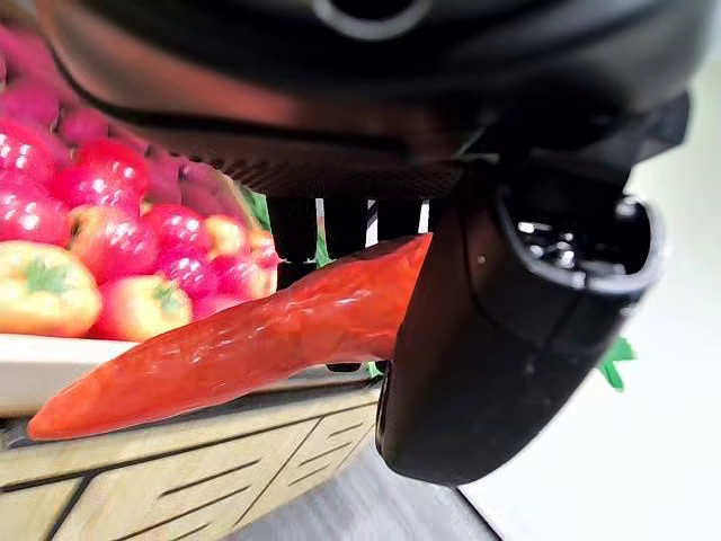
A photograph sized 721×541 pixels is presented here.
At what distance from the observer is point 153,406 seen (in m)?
0.105

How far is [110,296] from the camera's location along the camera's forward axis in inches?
9.59

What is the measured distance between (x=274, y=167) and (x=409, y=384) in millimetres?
57

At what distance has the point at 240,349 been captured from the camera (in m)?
0.101

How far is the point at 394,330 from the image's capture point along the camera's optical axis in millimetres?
93

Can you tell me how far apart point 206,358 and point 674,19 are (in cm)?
11.9

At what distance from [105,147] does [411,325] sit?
47.3 centimetres

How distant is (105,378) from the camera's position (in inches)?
4.32

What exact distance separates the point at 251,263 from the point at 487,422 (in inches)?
15.62

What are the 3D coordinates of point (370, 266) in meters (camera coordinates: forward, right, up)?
(0.099, -0.002, 0.005)

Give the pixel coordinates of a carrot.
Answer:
(260, 339)

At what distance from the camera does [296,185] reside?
8.9 cm

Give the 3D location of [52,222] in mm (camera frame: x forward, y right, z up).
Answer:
(241, -228, 44)

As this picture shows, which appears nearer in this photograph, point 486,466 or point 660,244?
point 660,244

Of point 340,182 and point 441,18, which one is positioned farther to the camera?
point 340,182

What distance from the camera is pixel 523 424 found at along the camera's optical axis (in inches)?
2.60

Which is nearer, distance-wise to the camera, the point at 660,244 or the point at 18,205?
the point at 660,244

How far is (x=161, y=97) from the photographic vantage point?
48mm
